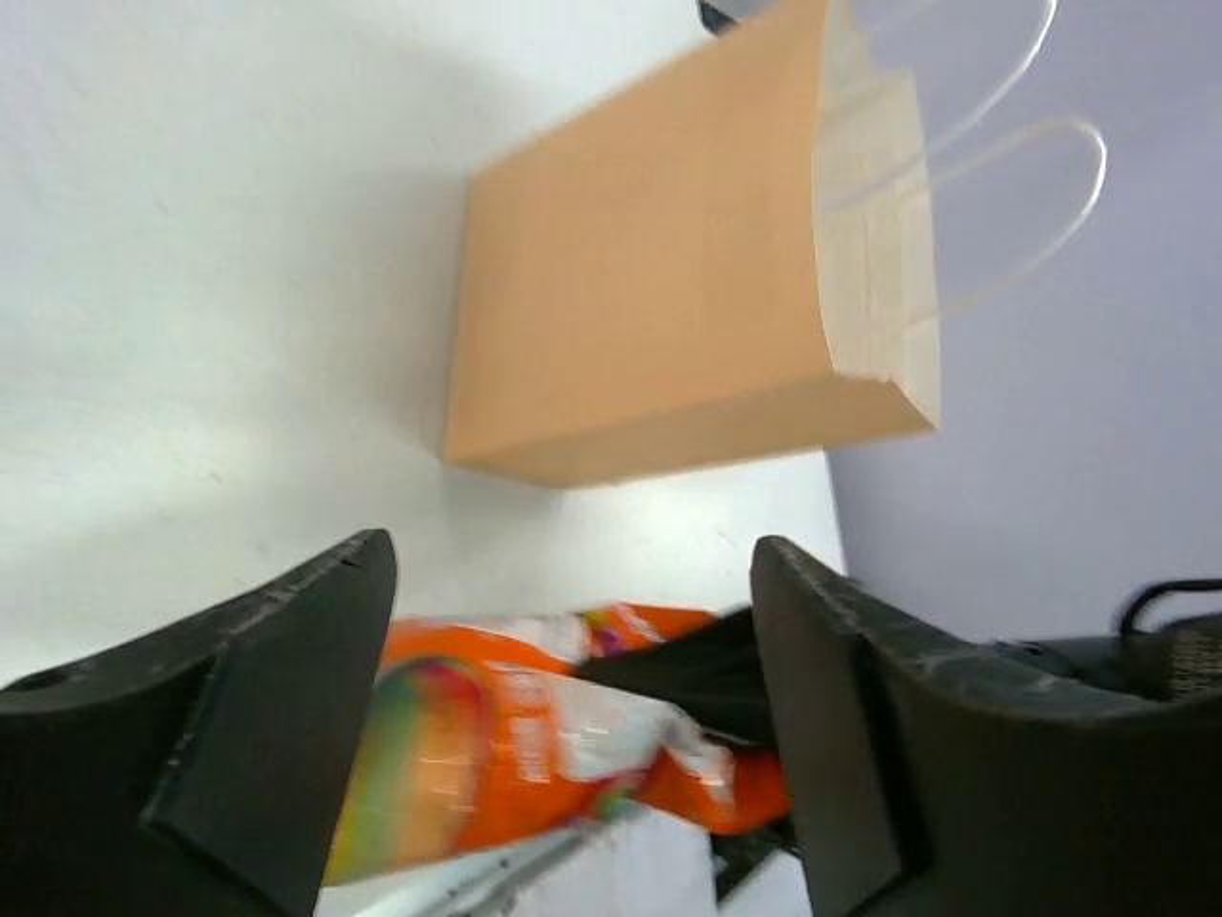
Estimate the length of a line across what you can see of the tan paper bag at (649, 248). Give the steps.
Actual span ~ 28.2 cm
Edge pixels: (462, 278), (926, 205)
Apparent span = sqrt((926 - 462)**2 + (278 - 205)**2) = 470 px
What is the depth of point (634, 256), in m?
0.379
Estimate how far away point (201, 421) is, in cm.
37.8
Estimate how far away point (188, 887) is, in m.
0.079
